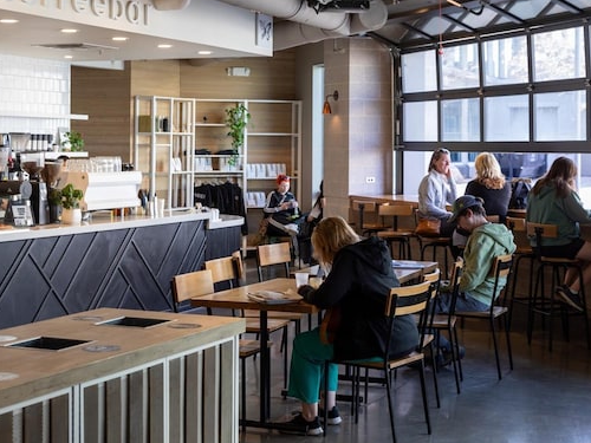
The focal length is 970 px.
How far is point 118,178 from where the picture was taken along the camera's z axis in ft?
29.0

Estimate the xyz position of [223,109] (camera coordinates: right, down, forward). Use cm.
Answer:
(-110, -173, 1496)

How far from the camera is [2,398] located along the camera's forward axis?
2.93 metres

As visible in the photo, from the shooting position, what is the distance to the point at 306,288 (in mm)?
5576

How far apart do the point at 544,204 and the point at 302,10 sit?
119 inches

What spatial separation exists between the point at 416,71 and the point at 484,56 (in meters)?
1.54

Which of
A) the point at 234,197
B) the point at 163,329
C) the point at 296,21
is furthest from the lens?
the point at 234,197

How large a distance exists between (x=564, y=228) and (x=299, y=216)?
4.79 meters

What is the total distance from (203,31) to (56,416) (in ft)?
21.9

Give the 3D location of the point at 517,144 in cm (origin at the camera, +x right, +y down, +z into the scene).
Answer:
(253, -88, 1113)

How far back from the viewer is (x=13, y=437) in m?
3.08

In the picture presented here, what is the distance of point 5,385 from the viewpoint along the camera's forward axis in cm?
297

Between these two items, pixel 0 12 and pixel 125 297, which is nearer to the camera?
pixel 0 12

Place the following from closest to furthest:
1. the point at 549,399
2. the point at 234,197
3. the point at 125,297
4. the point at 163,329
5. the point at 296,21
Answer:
1. the point at 163,329
2. the point at 549,399
3. the point at 125,297
4. the point at 296,21
5. the point at 234,197

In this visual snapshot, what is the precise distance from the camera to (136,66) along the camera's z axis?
13.9m

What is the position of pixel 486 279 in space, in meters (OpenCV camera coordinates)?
(1.42, 0.43, 7.25)

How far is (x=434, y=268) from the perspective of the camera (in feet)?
24.6

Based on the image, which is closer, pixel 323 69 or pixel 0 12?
pixel 0 12

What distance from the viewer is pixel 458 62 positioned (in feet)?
40.1

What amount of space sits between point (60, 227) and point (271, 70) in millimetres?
8044

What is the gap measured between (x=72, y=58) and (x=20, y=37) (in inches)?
82.6

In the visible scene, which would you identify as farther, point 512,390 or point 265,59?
point 265,59

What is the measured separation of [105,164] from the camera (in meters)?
8.88
